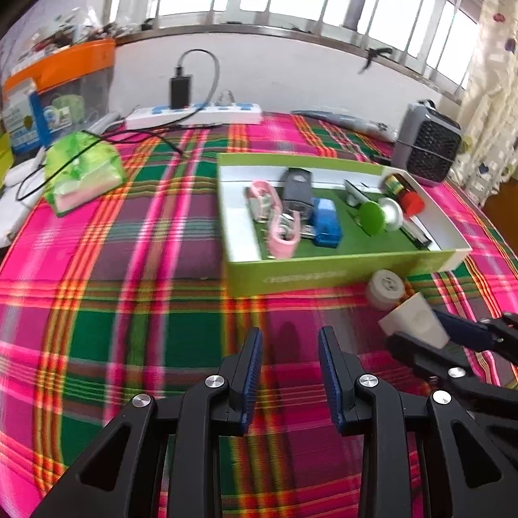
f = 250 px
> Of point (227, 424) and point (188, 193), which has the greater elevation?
Point (227, 424)
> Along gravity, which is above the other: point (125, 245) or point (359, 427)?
Point (359, 427)
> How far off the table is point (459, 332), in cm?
4.2 centimeters
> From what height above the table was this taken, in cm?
14.1 centimeters
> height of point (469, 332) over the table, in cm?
4.7 centimeters
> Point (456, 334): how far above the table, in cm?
3.9 centimeters
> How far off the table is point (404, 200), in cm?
2.0 centimeters
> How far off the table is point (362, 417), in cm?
6.8 centimeters
